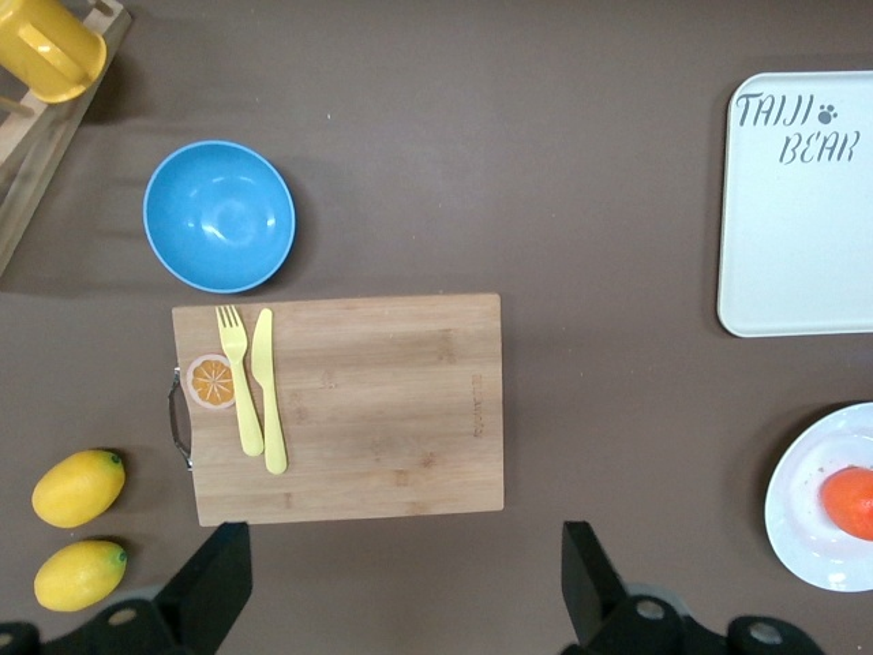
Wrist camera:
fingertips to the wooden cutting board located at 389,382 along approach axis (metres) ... 0.381
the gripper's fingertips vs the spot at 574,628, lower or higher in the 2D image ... higher
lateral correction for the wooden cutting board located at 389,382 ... left
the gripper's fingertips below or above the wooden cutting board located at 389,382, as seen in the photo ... below
